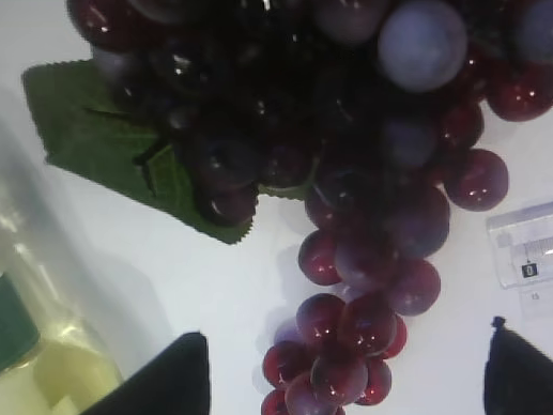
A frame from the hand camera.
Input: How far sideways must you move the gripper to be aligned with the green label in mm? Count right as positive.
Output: -113
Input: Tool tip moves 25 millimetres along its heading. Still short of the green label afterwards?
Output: yes
